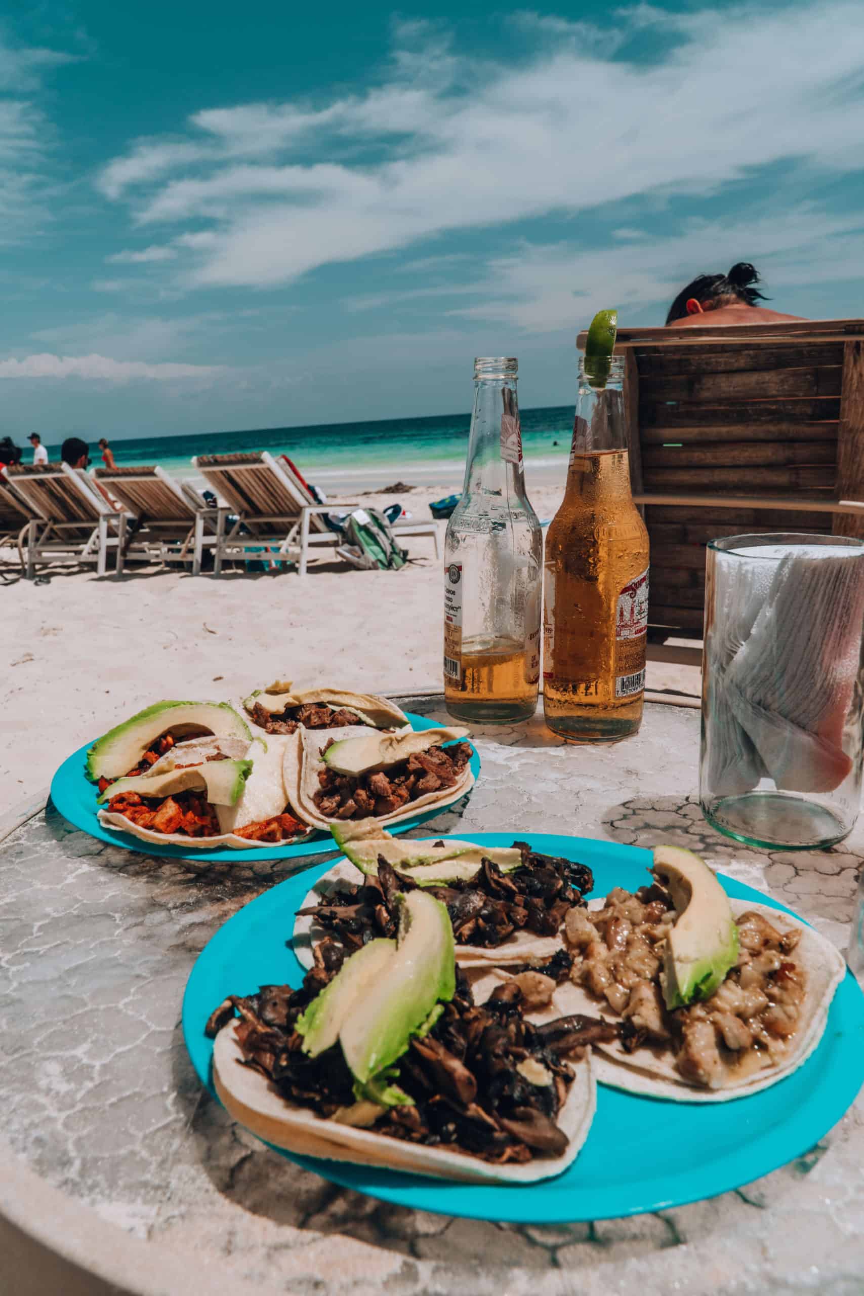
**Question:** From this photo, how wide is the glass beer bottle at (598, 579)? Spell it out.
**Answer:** Six centimetres

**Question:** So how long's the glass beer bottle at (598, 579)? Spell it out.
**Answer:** Twenty-four centimetres

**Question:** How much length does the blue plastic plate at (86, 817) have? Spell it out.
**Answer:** Twenty-two centimetres

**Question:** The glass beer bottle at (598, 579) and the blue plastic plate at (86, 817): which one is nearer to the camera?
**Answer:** The blue plastic plate

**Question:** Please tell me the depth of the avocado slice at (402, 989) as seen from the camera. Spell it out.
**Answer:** Forty-one centimetres

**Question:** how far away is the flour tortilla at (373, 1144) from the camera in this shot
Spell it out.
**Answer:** Thirty-eight centimetres

